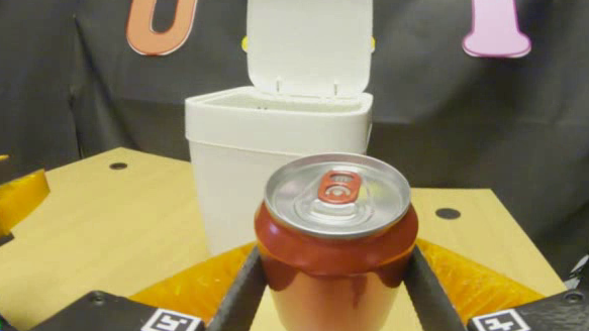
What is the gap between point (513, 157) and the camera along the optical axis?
0.663 metres

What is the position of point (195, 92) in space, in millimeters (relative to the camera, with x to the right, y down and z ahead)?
(-287, -224, 870)

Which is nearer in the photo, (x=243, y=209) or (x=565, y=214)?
(x=243, y=209)

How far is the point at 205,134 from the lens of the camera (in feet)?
1.112

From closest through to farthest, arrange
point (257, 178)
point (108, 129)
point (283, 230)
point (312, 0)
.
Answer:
point (283, 230) < point (257, 178) < point (312, 0) < point (108, 129)

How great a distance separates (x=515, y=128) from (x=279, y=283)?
0.747m

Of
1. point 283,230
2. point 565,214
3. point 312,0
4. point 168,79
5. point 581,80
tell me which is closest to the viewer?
point 283,230

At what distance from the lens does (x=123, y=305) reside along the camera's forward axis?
7.8 centimetres

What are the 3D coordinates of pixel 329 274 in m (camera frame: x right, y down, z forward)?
(0.011, 0.044, 0.106)

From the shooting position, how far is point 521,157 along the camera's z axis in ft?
2.146

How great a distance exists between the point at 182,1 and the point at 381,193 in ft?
3.148

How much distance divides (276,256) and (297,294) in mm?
22

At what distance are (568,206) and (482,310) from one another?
867mm

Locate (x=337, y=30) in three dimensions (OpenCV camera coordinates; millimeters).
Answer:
(60, -217, 421)

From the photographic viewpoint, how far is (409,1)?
0.623 meters

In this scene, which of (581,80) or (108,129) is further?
(108,129)

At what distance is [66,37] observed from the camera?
34.26 inches

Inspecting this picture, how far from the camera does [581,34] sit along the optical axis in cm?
47.6

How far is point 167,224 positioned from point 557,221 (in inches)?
37.40

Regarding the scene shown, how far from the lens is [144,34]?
868 mm

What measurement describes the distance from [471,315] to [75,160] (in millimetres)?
1322

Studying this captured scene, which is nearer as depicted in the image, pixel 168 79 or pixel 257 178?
pixel 257 178

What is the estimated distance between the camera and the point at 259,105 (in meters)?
0.482
